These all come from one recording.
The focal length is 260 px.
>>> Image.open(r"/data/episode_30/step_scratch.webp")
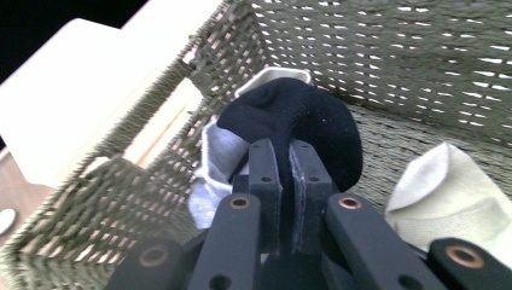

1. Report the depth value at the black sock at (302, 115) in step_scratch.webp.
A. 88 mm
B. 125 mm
B. 125 mm
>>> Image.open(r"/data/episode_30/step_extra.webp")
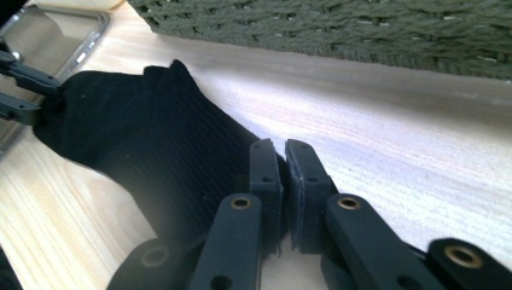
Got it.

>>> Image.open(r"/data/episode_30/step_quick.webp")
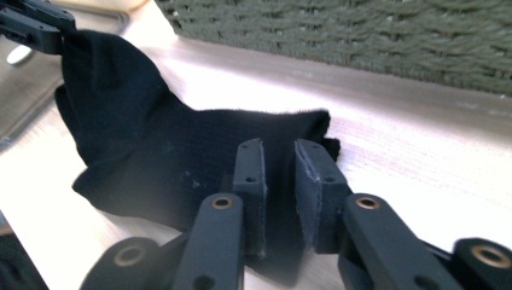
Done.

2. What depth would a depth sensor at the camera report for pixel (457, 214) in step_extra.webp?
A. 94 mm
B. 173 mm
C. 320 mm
A. 94 mm
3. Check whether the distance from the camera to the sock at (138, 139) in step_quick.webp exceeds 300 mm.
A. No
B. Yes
A. No
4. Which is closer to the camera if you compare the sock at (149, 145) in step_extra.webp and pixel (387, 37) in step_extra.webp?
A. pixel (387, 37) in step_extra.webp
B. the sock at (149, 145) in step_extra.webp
A. pixel (387, 37) in step_extra.webp
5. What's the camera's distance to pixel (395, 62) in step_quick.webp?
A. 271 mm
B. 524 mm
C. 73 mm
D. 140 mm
D. 140 mm
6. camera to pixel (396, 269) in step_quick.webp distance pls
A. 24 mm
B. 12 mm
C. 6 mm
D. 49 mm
D. 49 mm
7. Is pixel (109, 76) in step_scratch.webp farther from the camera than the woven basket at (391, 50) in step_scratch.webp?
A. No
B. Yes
B. Yes
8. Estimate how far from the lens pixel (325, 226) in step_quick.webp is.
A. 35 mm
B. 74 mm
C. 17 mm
B. 74 mm
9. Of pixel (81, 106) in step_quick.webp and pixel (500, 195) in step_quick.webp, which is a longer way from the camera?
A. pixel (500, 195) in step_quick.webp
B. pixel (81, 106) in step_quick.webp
B. pixel (81, 106) in step_quick.webp
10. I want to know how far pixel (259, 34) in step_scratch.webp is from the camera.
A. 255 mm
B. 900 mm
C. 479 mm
A. 255 mm
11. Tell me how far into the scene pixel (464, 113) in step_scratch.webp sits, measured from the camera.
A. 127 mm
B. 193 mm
B. 193 mm
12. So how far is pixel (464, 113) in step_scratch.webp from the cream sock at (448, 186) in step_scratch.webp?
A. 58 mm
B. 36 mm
A. 58 mm
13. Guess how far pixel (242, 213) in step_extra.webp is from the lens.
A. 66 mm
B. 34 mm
A. 66 mm
